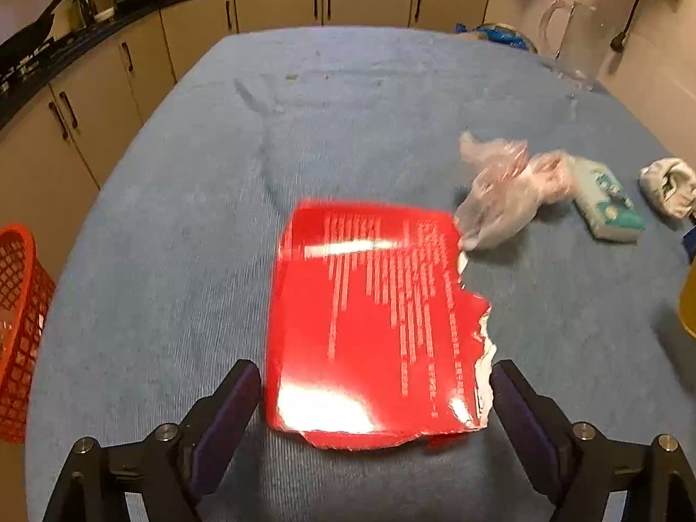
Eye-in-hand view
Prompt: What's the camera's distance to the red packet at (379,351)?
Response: 11.3 cm.

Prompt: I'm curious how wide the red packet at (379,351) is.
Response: 8.3 cm.

